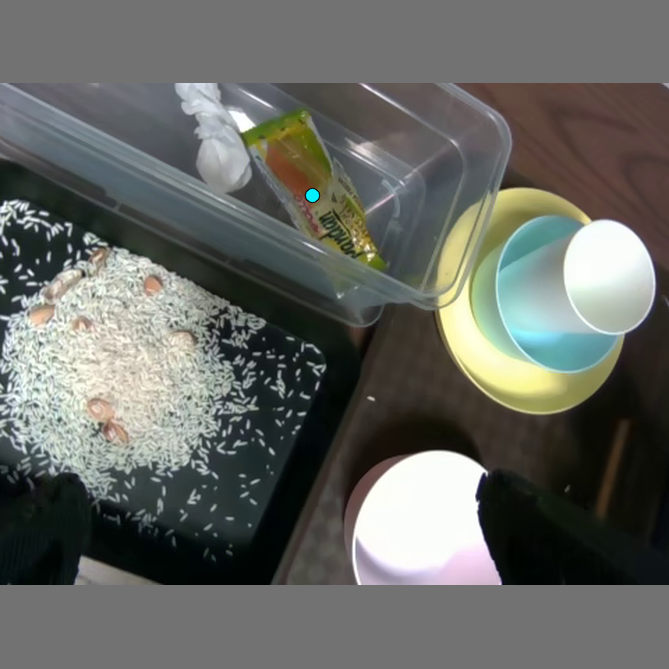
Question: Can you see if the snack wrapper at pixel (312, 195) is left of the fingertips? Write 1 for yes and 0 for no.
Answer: 0

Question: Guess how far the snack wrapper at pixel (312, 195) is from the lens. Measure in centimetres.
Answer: 33.0 centimetres.

